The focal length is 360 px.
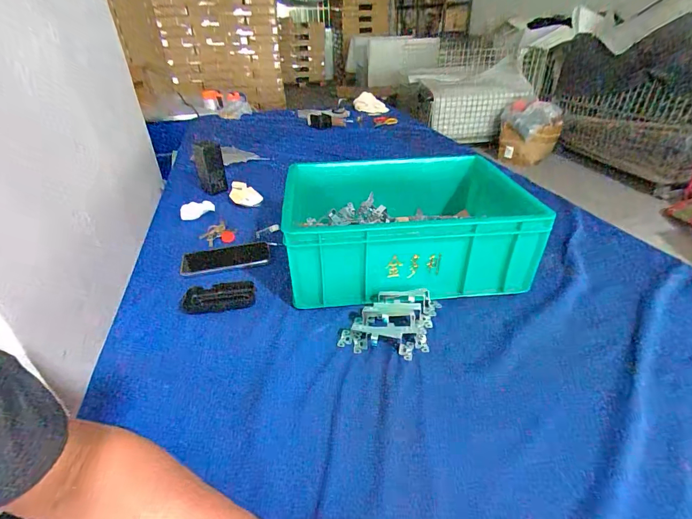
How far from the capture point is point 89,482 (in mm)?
298

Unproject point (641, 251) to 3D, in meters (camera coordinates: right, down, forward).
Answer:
(0.572, -0.016, 0.705)

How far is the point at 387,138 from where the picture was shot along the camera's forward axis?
1.636 meters

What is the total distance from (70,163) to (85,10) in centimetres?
41.2

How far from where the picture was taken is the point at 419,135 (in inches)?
63.70

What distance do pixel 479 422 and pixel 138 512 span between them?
361mm

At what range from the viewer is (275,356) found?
541 millimetres

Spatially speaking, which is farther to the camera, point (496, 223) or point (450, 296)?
point (450, 296)

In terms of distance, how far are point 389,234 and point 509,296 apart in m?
0.241

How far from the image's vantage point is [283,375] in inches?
20.59

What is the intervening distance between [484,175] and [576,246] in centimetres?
22.9

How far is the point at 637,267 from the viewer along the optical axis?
659mm

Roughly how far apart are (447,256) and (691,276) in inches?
18.00

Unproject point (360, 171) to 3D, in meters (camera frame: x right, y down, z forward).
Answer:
(0.031, -0.189, 0.783)

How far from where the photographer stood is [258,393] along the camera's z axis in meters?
0.515

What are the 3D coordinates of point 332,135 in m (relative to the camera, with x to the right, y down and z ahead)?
(-0.062, -0.572, 1.681)

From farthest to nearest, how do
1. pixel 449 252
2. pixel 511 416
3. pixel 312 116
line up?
pixel 312 116 → pixel 449 252 → pixel 511 416

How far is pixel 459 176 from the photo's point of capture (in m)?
0.772

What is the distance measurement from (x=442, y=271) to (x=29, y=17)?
108.8 centimetres

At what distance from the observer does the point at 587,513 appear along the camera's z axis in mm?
358

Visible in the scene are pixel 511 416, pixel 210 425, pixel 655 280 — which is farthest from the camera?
pixel 655 280

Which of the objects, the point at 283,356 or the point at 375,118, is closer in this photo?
the point at 283,356

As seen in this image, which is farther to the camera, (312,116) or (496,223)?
(312,116)
